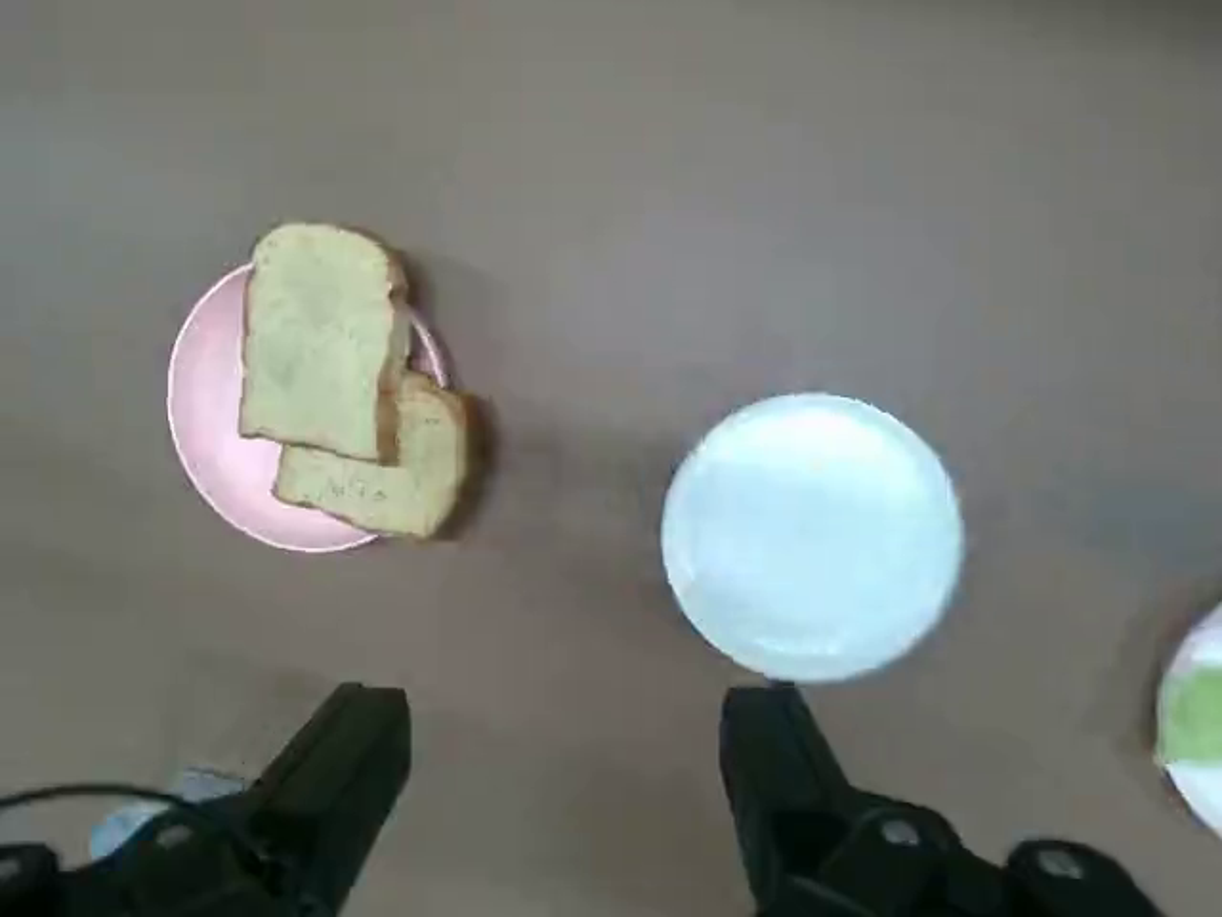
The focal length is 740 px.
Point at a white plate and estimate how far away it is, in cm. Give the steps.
Location: (812, 526)
Opposite edges: (709, 641), (916, 434)
Apparent size = √((916 − 709)² + (641 − 434)²) = 293 px
Actual size ≈ 18.6 cm
Depth = focal length × actual size / apparent size = 740 × 18.6 / 293 = 47.0 cm
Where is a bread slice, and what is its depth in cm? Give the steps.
Location: (329, 325)
Opposite edges: (311, 444), (340, 228)
Apparent size = √((340 − 311)² + (444 − 228)²) = 218 px
Actual size ≈ 13.6 cm
Depth = focal length × actual size / apparent size = 740 × 13.6 / 218 = 46.2 cm
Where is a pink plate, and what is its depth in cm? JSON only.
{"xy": [231, 469], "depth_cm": 52.3}
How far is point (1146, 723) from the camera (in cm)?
47.4
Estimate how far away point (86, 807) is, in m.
0.590
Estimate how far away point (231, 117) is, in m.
0.502
